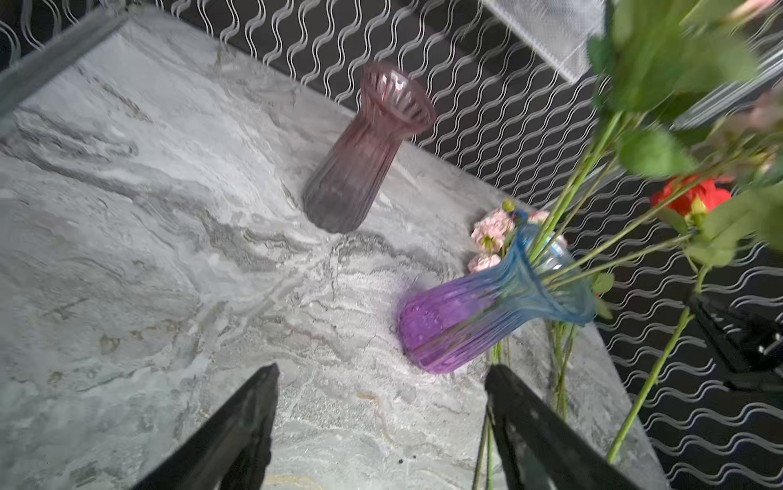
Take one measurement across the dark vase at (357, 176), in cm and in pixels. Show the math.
Physical span ≈ 22.1 cm
Edge pixels: (331, 232), (407, 76)
Apparent span = √((407 − 331)² + (232 − 76)²) = 174 px
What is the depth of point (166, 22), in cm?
48.6
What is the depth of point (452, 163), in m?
0.80
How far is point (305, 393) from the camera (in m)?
0.30
